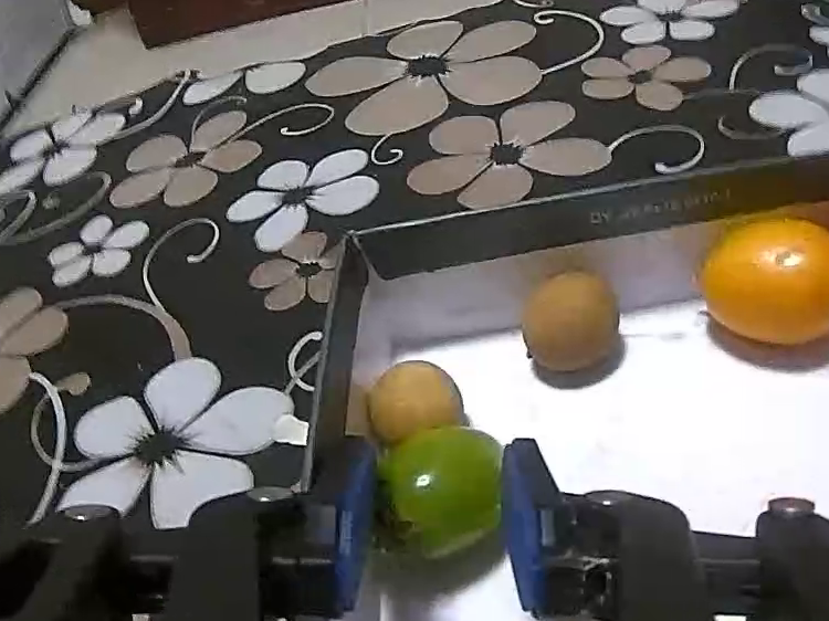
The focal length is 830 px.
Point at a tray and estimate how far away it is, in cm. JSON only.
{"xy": [663, 221], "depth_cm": 21.0}
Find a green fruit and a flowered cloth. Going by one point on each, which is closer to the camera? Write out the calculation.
Green fruit: at (442, 492), depth ≈ 15.7 cm
Flowered cloth: at (177, 238), depth ≈ 30.5 cm
Depths: 15.7 < 30.5
Answer: green fruit
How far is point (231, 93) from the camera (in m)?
0.389
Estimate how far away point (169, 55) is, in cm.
166.2
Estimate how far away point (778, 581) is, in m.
0.083
